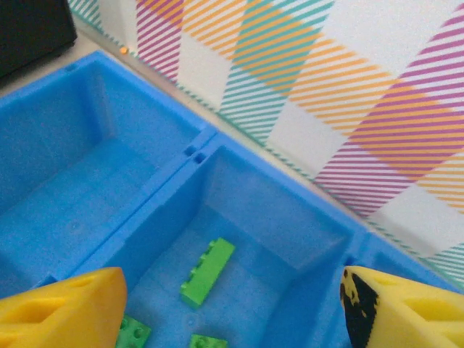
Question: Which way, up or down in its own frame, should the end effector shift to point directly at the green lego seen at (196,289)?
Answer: Move the gripper down.

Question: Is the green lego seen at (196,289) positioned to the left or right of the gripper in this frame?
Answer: I'm going with left.

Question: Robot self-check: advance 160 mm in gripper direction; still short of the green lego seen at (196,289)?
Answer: no

